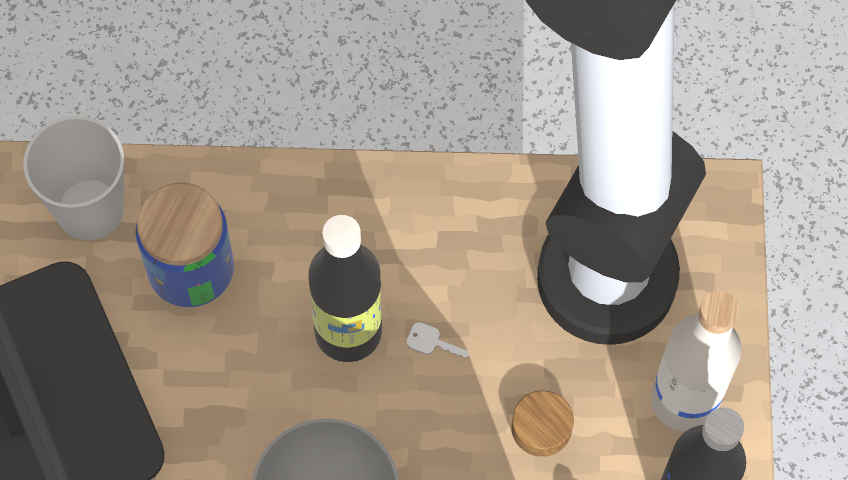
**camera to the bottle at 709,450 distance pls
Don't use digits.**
one hundred seventy-two centimetres

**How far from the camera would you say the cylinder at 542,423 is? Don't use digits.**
one hundred ninety-one centimetres

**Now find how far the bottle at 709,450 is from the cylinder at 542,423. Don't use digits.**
twenty-three centimetres

